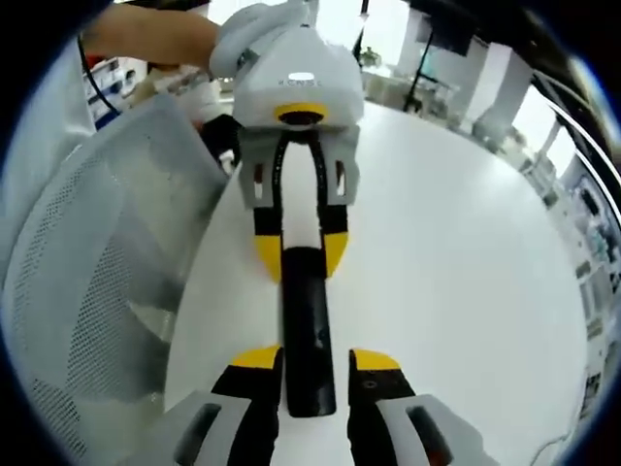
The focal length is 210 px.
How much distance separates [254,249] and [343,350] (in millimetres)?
131

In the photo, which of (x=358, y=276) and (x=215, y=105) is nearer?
(x=358, y=276)

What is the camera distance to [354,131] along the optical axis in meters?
0.134

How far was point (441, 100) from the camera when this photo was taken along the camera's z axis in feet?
4.477

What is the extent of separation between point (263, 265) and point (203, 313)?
76mm

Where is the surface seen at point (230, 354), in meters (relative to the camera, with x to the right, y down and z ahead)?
(-0.070, 0.092, 0.149)

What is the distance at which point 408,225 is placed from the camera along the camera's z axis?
9.65 inches

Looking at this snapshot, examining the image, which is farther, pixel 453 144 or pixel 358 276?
pixel 453 144

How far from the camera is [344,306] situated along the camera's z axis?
18.4 cm

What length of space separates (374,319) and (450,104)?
2431mm

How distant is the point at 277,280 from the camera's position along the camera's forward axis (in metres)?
0.187

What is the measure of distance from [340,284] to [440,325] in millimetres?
120

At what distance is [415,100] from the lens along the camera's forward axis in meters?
1.485

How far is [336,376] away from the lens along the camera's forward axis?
0.490 ft

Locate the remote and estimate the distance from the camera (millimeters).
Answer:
(307, 311), 165 millimeters

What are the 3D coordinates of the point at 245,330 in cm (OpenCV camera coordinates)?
(-5.8, 7.2, 16.2)

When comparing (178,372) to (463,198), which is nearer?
(178,372)

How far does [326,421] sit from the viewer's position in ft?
0.413

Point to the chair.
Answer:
(87,291)
